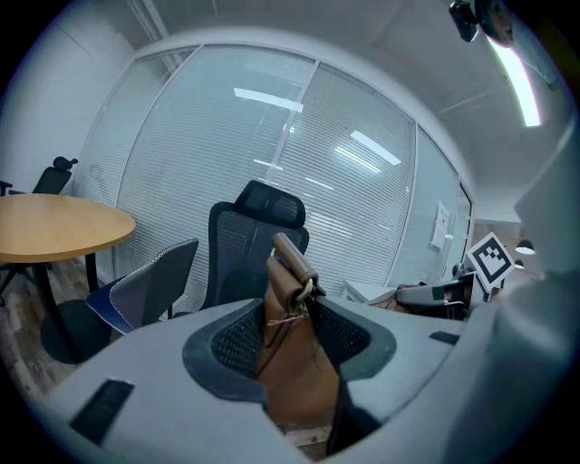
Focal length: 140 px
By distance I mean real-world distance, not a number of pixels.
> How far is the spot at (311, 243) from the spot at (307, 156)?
Approx. 53.4 cm.
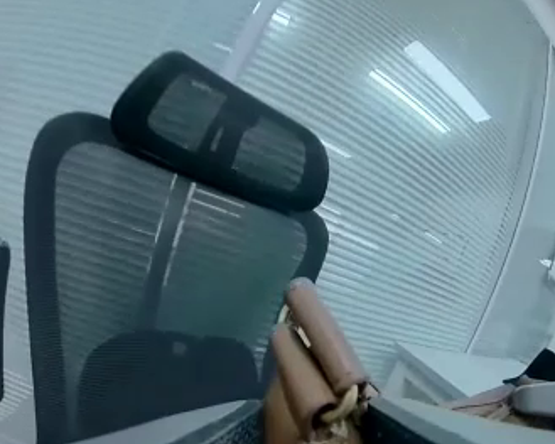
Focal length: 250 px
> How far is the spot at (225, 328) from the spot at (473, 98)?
Approx. 97.8 cm.
